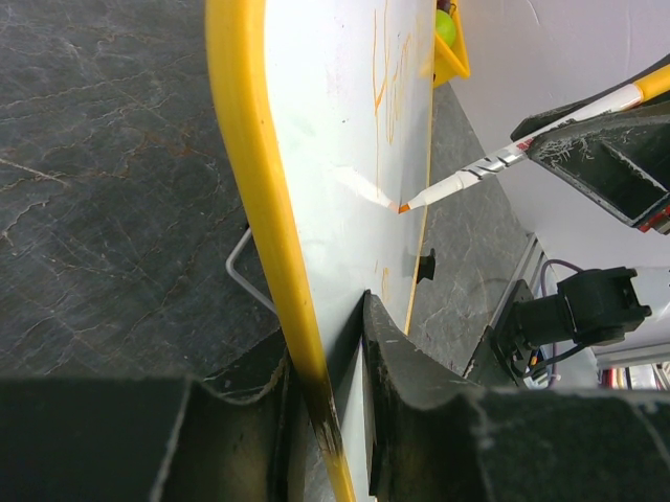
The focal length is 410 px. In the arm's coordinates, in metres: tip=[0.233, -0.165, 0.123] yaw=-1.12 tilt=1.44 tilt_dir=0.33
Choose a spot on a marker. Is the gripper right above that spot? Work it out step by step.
Marker: pixel (654, 84)
Going straight down, the gripper lands at: (335, 305)
Error right in the picture ≈ 0.109 m
Error up in the picture ≈ 0.112 m
Picture right, in the arm's axes = (cos(yaw), sin(yaw)) = (cos(-1.12), sin(-1.12)) = (0.436, -0.900)
Picture up, in the arm's axes = (-sin(yaw), cos(yaw)) = (0.900, 0.436)
Move = error right * picture right + error up * picture up = 0.109 * (0.436, -0.900) + 0.112 * (0.900, 0.436) = (0.148, -0.049) m
Target = tip + move = (0.233, -0.165) + (0.148, -0.049) = (0.381, -0.214) m
Distance to move = sqrt(0.148^2 + (-0.049)^2) = 0.156 m
Lined up (within 0.02 m)? 0.156 >= 0.02, so no
